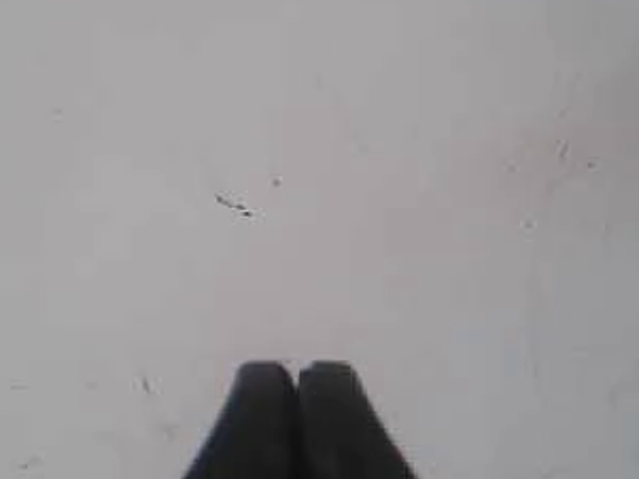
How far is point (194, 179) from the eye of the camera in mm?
328

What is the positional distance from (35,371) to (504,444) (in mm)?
121

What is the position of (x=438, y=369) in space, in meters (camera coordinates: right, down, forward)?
(0.031, 0.034, 0.276)

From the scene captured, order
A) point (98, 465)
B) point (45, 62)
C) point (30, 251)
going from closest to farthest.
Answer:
point (98, 465)
point (30, 251)
point (45, 62)

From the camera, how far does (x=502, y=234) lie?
0.31 meters

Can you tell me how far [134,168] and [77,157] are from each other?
20 mm

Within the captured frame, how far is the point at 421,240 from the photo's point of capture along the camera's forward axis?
30.8cm

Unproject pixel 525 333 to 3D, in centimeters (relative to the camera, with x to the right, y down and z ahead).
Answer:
(5.5, 2.5, 28.4)

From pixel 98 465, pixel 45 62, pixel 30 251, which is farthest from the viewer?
pixel 45 62

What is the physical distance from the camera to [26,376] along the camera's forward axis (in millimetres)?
275

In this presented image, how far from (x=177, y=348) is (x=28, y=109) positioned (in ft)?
0.40

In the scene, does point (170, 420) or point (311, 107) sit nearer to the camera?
point (170, 420)

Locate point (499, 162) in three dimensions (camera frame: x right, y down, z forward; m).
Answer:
(0.057, -0.025, 0.332)

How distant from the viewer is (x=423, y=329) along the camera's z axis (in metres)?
0.28

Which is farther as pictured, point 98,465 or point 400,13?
point 400,13

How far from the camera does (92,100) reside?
356mm

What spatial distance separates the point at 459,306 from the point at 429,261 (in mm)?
18

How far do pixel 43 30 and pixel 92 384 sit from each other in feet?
0.55

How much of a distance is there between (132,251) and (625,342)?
139 mm

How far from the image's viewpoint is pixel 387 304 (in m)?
0.29

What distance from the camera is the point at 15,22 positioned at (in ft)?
1.28

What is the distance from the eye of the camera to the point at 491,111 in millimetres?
350
